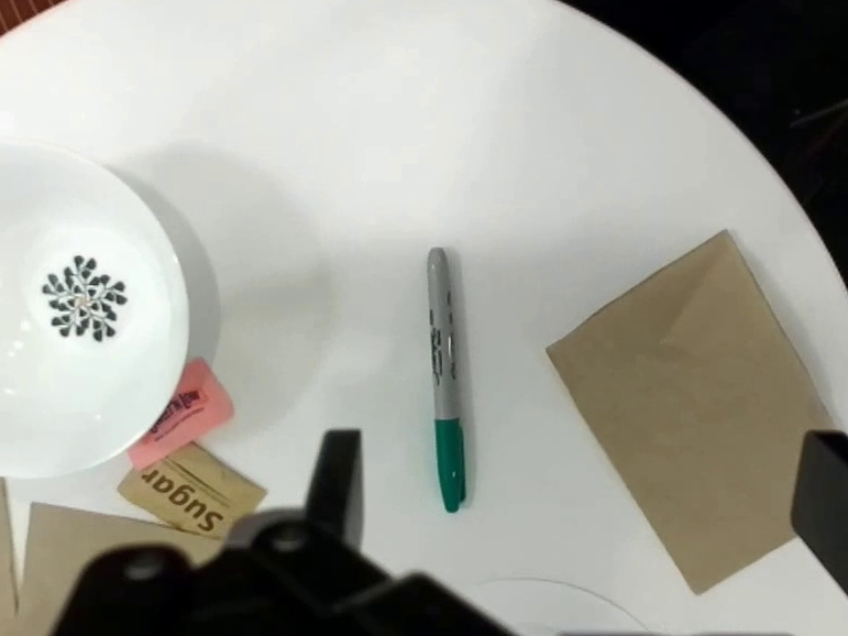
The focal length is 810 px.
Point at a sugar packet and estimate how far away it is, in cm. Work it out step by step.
Position in the image: (190, 492)
Opposite edges: (168, 524), (214, 457)
Apparent size = sqrt((214 - 168)**2 + (524 - 457)**2) = 81 px
Physical size ~ 4.5 cm
Distance = focal length * physical size / apparent size = 810 * 4.5 / 81 = 45.0 cm
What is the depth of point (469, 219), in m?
0.40
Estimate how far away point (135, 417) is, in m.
0.37
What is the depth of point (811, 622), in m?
0.44
